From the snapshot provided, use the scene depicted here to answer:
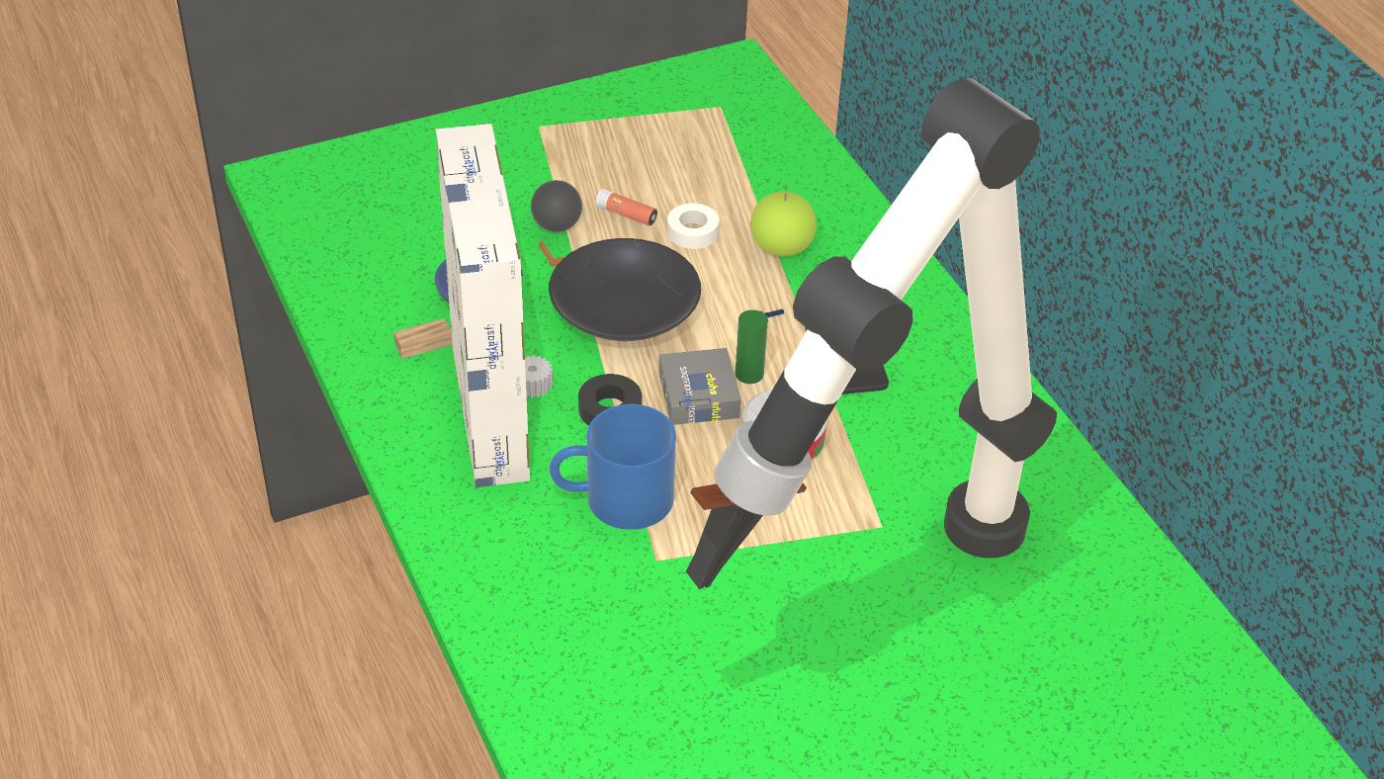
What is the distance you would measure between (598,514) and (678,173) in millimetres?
551

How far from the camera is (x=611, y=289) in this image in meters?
2.13

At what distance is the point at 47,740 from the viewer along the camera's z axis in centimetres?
249.0

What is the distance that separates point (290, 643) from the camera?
2613mm

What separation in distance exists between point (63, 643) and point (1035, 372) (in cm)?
133.0

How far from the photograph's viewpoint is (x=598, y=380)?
6.587 feet

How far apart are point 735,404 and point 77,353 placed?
1.42m

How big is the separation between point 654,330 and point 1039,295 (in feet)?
1.64

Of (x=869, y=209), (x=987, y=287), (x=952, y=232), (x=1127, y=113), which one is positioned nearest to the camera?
(x=987, y=287)

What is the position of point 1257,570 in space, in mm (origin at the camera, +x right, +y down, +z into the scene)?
(591, 189, 2031)

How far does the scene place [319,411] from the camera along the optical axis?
2.66 m

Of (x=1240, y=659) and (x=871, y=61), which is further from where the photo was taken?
(x=871, y=61)

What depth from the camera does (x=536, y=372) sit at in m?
2.01

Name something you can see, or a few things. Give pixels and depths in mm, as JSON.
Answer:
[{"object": "ball", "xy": [556, 206], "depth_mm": 2163}, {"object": "box", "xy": [699, 386], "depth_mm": 1994}]

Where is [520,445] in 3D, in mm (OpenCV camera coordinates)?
(-167, 54, 1891)

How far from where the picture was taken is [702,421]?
1994 mm

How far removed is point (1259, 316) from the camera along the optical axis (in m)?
1.91
